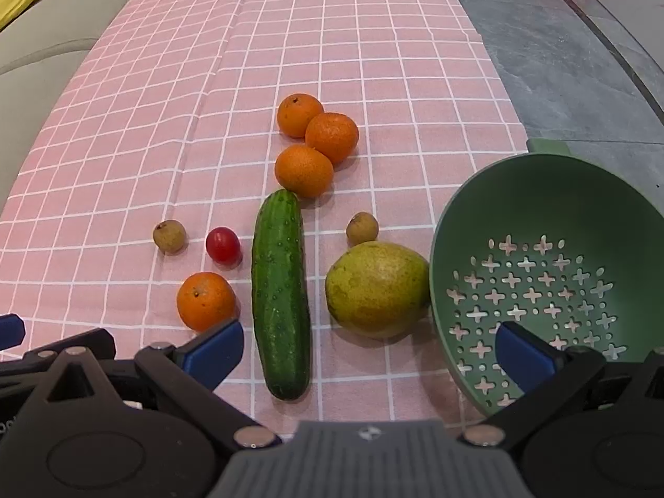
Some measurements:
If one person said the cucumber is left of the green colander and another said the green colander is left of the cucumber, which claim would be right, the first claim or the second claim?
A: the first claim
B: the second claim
A
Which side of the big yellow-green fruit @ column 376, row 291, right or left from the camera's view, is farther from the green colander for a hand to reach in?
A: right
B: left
B
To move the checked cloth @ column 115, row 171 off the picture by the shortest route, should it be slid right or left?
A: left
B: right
A
